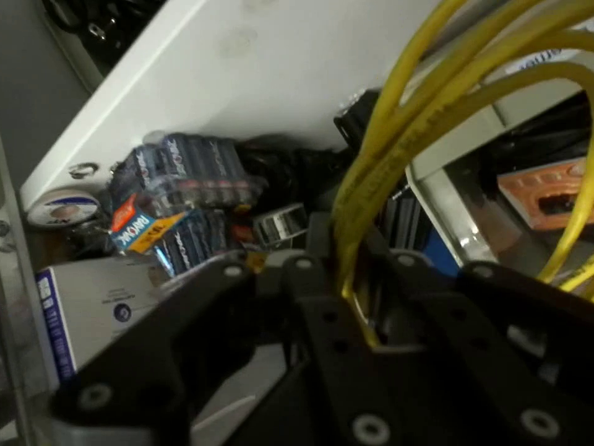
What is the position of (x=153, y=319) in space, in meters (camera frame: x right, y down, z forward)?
(-0.032, 0.021, 0.099)

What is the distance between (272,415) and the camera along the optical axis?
78 millimetres

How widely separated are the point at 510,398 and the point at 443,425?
0.012m

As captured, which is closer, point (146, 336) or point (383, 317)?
point (146, 336)

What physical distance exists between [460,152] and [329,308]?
7.16 inches

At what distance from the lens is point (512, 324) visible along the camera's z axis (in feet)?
0.375

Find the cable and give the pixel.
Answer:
(399, 124)

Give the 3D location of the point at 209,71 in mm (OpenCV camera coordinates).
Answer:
(-49, -85, 253)

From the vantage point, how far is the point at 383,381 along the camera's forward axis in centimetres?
7.6

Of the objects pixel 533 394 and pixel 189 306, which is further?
pixel 189 306

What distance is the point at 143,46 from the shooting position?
229 millimetres

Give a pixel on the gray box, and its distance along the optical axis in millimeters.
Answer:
(461, 142), 249 millimeters

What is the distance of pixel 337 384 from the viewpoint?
7.4cm

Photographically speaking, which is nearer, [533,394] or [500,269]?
[533,394]

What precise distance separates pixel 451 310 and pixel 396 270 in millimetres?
26

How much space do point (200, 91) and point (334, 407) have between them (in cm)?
23.1

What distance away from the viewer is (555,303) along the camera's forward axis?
11.0 centimetres

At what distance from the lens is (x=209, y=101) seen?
10.94 inches

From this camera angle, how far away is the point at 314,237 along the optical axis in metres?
0.149
